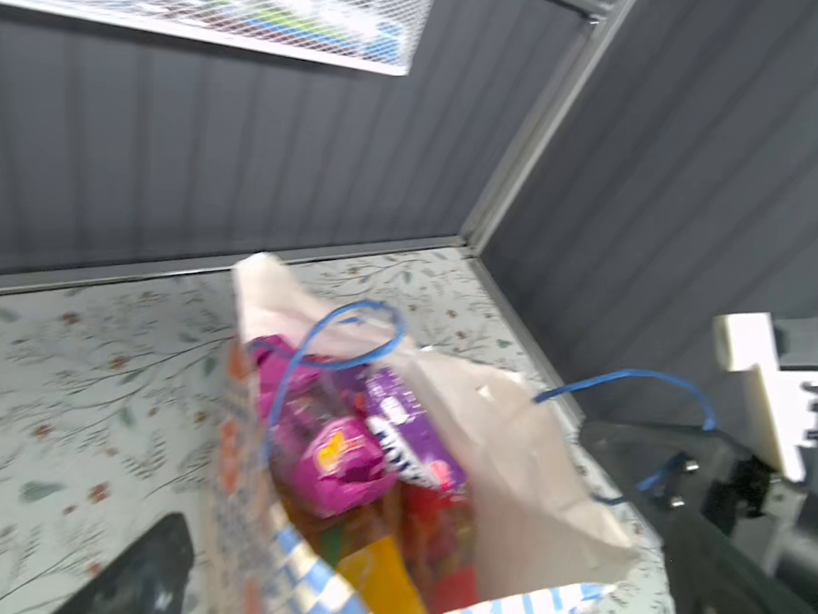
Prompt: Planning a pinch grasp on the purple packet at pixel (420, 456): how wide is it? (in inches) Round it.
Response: Approx. 2 inches

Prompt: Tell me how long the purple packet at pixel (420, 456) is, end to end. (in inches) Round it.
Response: Approx. 5 inches

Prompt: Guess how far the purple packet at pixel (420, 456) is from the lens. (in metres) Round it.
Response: Approx. 0.41 metres

